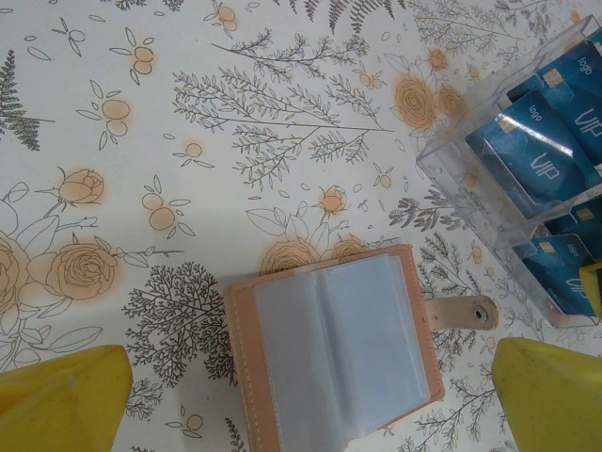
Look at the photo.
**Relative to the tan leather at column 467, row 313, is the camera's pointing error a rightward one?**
No.

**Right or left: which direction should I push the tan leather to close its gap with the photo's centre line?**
Left.

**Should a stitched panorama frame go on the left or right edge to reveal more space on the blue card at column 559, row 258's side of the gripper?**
Right.

